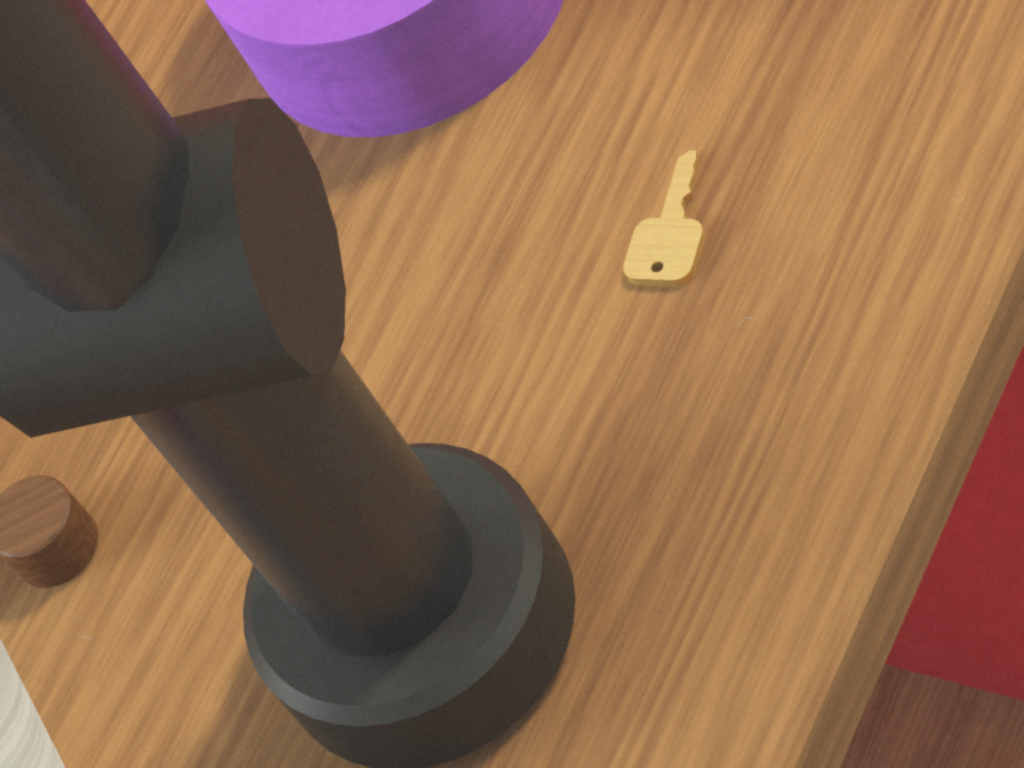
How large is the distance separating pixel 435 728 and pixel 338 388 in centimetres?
11.5

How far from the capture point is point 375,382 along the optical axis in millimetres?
981

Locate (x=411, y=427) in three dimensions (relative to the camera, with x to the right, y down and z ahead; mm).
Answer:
(-30, 13, 967)

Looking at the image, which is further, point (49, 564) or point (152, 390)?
point (49, 564)

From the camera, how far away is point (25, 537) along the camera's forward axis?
0.97 metres

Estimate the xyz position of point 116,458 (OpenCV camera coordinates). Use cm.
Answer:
(-12.1, 2.3, 100.1)

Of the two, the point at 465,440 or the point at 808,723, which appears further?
the point at 465,440

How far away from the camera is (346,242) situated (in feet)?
3.33

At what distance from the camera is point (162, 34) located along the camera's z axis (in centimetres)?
109.5

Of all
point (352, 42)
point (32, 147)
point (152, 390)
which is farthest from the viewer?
point (352, 42)

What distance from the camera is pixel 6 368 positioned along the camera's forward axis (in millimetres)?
761

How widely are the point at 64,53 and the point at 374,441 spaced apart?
0.559 ft

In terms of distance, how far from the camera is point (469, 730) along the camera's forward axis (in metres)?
0.89

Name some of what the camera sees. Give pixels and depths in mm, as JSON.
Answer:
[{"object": "key", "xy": [668, 236], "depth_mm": 967}]

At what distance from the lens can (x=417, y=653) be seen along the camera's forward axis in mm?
879

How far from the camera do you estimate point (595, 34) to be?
1026 millimetres

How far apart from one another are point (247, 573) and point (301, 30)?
170 mm

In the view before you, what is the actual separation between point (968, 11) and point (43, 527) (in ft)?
1.03
